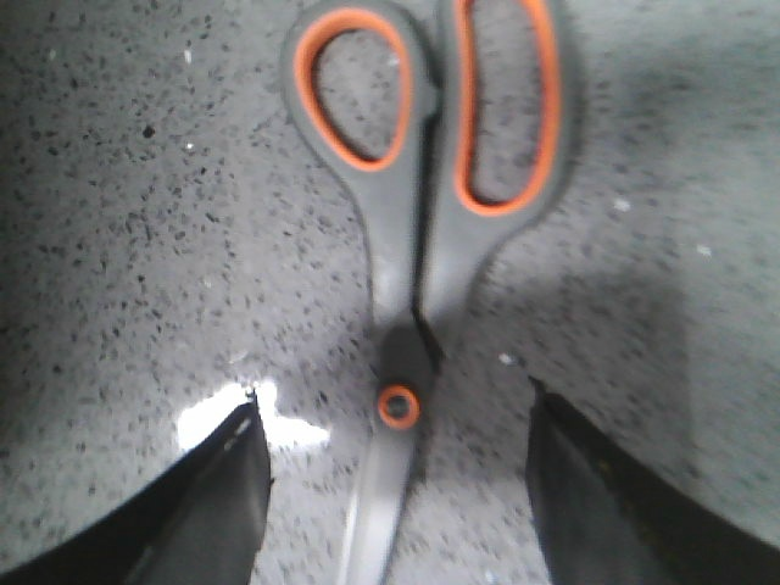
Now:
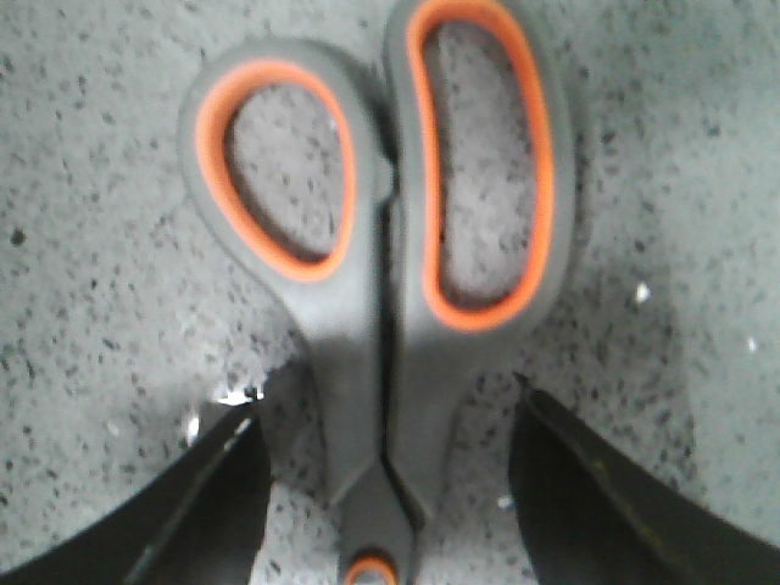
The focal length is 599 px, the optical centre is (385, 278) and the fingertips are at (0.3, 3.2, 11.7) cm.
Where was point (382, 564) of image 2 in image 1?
[408, 391]
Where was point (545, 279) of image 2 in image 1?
[546, 183]
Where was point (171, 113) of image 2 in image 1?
[273, 47]
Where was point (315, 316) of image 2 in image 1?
[370, 198]
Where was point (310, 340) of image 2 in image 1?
[365, 218]
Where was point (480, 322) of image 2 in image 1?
[494, 212]
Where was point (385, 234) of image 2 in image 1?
[429, 147]
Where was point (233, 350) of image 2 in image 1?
[305, 229]
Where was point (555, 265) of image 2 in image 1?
[554, 175]
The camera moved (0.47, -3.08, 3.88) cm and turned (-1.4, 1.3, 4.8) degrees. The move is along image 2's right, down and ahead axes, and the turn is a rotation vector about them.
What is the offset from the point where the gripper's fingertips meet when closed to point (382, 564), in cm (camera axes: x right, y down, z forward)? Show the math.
Match in image 1: (408, 391)
Lens distortion: small
Corrected for the turn = (408, 391) rotated by (1.4, -1.3, -4.8) degrees = (403, 374)
Disparity in y = 374 - 564 = -190 px
Pixels from centre = 374 - 278 = 96 px
Depth = (focal length * move down - pixels from centre * move ahead) / disparity = (599 * (-3.08) - 96 * 3.88) / (-190) = (-1844.92 - 372.48) / (-190) = -2217.4 / (-190) = 11.7 cm
Right of the camera = (x - centre x) * depth / focal length = (382 - 385) * 11.7 / 599 = -0.1 cm
Down from the camera = (y - centre y) * depth / focal length = (564 - 278) * 11.7 / 599 = 5.6 cm
From the fingertips = (right, down, depth) - fingertips = (-0.1, 5.6, 11.7) - (0.3, 3.2, 11.7) = (-0.4, 2.4, 0.0) cm
Would the fingertips close on that exact spot? no
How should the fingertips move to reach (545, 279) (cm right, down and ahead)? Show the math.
Match in image 1: (546, 183)
Lens distortion: small
Corrected for the turn = (546, 183) rotated by (1.4, -1.3, -4.8) degrees = (523, 156)
Disparity in y = 156 - 279 = -123 px
Pixels from centre = 156 - 278 = -122 px
Depth = (focal length * move down - pixels from centre * move ahead) / disparity = (599 * (-3.08) - (-122) * 3.88) / (-123) = (-1844.92 - (-473.36)) / (-123) = -1371.56 / (-123) = 11.2 cm
Right of the camera = (x - centre x) * depth / focal length = (545 - 385) * 11.2 / 599 = 3.0 cm
Down from the camera = (y - centre y) * depth / focal length = (279 - 278) * 11.2 / 599 = 0.0 cm
From the fingertips = (right, down, depth) - fingertips = (3.0, 0.0, 11.2) - (0.3, 3.2, 11.7) = (2.7, -3.2, -0.5) cm
Would the fingertips close on that exact spot? no
